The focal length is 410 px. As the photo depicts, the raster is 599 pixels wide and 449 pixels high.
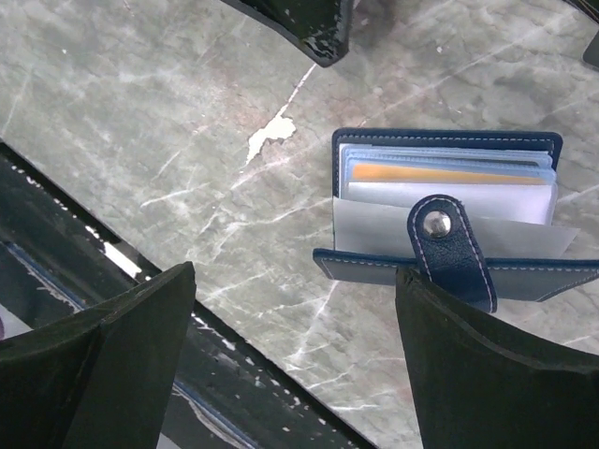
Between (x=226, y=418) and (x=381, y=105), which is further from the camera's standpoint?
(x=226, y=418)

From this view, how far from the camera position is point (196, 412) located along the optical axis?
0.302 m

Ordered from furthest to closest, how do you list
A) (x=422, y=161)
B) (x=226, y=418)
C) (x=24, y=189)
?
(x=226, y=418) → (x=24, y=189) → (x=422, y=161)

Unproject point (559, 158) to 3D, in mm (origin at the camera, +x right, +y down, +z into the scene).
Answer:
(110, -28, 168)

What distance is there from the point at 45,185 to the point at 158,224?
88 mm

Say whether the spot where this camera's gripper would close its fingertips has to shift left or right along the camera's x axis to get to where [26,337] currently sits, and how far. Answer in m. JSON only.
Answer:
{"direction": "left", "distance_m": 0.052}

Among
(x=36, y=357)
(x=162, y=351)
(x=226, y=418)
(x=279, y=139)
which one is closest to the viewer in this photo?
(x=36, y=357)

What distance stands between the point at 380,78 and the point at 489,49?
4.8cm

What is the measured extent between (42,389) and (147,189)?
0.656ft

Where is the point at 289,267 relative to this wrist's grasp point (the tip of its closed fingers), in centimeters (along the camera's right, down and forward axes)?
(-0.3, 0.8, 9.4)

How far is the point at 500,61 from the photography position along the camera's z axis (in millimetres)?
176

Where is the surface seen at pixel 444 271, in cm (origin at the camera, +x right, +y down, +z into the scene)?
(4.9, 1.6, 13.6)

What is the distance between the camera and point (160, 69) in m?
0.223

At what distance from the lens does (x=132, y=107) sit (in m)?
0.235

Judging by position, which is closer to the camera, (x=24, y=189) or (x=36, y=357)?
(x=36, y=357)

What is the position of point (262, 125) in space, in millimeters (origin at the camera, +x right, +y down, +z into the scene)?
(-20, -53, 217)

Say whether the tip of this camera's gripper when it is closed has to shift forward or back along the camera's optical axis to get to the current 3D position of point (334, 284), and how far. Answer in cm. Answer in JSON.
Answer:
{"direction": "forward", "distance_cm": 8.9}

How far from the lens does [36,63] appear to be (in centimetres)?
24.4

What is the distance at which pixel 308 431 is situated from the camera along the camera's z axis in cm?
28.4

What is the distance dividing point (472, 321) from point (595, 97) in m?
0.143

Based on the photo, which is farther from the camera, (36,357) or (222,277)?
(222,277)

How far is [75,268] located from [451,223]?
0.868 feet

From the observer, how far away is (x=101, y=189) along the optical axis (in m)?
0.263

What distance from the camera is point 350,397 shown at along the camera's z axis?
10.42 inches

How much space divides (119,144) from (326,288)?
0.152 m

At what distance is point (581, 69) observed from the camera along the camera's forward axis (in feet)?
0.553

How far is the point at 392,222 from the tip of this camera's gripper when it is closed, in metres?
0.043
